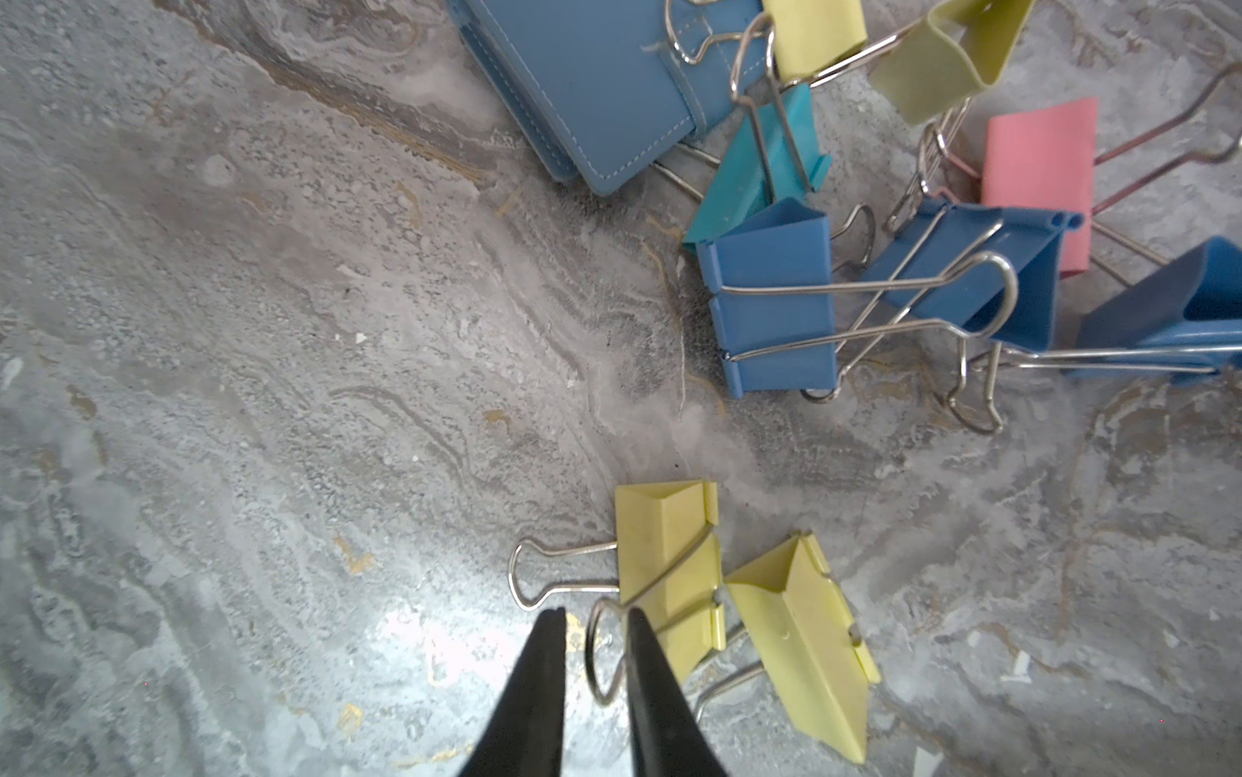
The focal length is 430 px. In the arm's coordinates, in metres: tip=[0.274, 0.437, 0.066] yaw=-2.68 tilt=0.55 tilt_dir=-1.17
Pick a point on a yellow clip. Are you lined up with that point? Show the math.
Yellow clip: at (665, 557)
Where the gripper would land: (592, 558)
Error right in the image ≈ 0.021 m
Error up in the image ≈ 0.005 m
Image right, in the arm's axes = (cos(yaw), sin(yaw)) = (cos(-2.68), sin(-2.68)) = (-0.895, -0.445)
Image up, in the arm's axes = (-sin(yaw), cos(yaw)) = (0.445, -0.895)
Move = error right · image right + error up · image up = 0.021 · (-0.895, -0.445) + 0.005 · (0.445, -0.895) = (-0.017, -0.014) m
New position = tip + move = (0.274, 0.437) + (-0.017, -0.014) = (0.257, 0.423) m
Distance to move = √((-0.017)² + (-0.014)²) = 0.022 m
Lined up (within 0.02 m)? 0.022 ≥ 0.02, so no
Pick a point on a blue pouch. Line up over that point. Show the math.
Blue pouch: at (592, 87)
Where the gripper would land: (592, 558)
Error right in the image ≈ -0.002 m
Error up in the image ≈ 0.138 m
Image right, in the arm's axes = (cos(yaw), sin(yaw)) = (cos(-2.68), sin(-2.68)) = (-0.895, -0.445)
Image up, in the arm's axes = (-sin(yaw), cos(yaw)) = (0.445, -0.895)
Move = error right · image right + error up · image up = -0.002 · (-0.895, -0.445) + 0.138 · (0.445, -0.895) = (0.063, -0.123) m
New position = tip + move = (0.274, 0.437) + (0.063, -0.123) = (0.337, 0.314) m
Distance to move = √(0.063² + (-0.123)²) = 0.138 m
Lined up before the move (within 0.02 m)? 0.138 ≥ 0.02, so no
